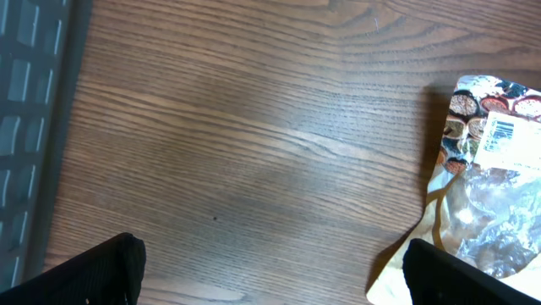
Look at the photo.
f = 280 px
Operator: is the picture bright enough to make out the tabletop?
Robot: yes, it's lit well enough to see the tabletop clearly.
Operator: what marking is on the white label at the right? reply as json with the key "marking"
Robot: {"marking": "barcode"}
Operator: How far is the brown pouch located at column 473, row 195 from where the fingertips are? Answer in a sentence.
Robot: The brown pouch located at column 473, row 195 is located 21.4 centimeters from the end effector's fingertips.
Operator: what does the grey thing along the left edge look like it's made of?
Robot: plastic
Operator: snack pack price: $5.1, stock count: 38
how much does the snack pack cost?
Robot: the snack pack costs $5.1.
Operator: Sideways distance, fingertips to the white barcode label located at column 501, row 135? Answer in a sentence.
Robot: The side-to-side move that centers the gripper on the white barcode label located at column 501, row 135 is 17.7 centimeters to the right.
